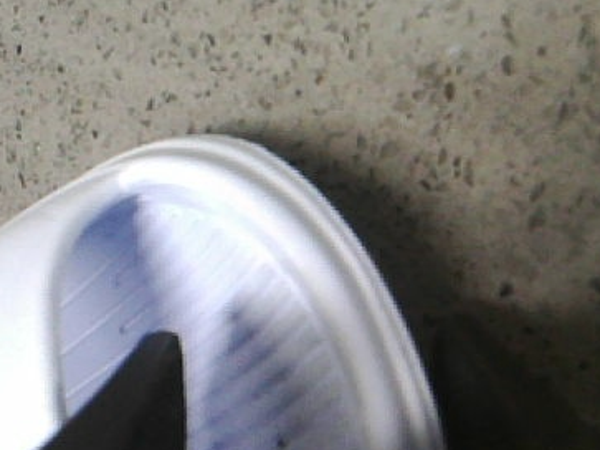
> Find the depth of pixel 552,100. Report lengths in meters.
Roughly 0.125 meters.
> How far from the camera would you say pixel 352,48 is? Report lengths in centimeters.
I'd estimate 14.8 centimeters.
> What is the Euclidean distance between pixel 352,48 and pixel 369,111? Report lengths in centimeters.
It's about 1.3 centimeters.
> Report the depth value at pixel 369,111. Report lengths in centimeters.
Looks like 14.5 centimeters.
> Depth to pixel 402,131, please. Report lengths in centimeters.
I'd estimate 14.0 centimeters.
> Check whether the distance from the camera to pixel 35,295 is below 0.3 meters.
Yes.
